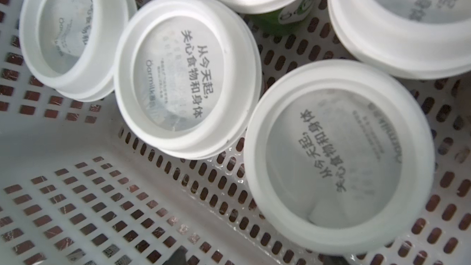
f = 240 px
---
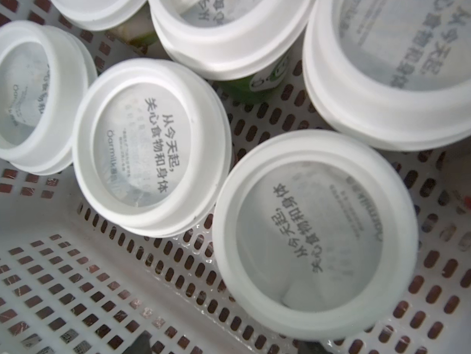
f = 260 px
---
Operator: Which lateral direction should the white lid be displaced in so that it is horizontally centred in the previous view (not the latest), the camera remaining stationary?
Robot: left
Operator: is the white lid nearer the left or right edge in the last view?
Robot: right
